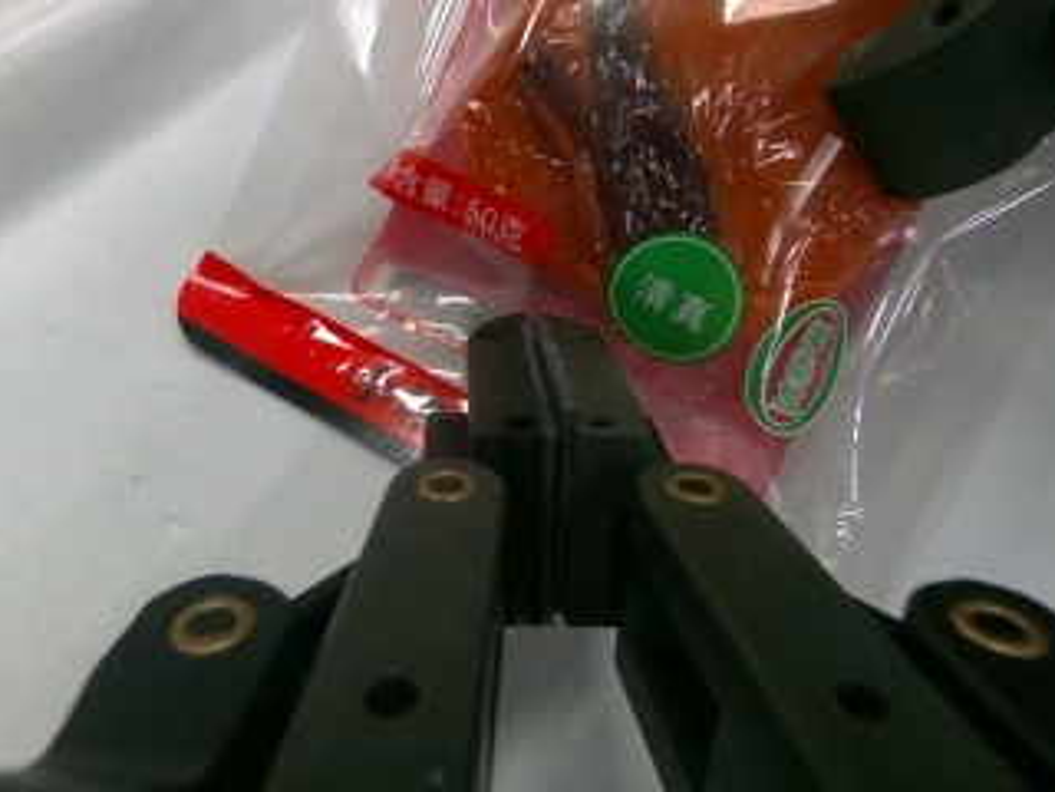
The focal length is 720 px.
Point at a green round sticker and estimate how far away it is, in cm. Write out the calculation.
Position in the image: (677, 285)
Edge pixels: (611, 297), (743, 297)
Size in the image = 743 − 611 = 132 px
Physical size ≈ 1.7 cm
Depth = focal length × physical size ÷ size in the image = 720 × 1.7 ÷ 132 = 9.3 cm
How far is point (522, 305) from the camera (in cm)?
10.5
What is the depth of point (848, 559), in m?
0.109
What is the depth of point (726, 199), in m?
0.097
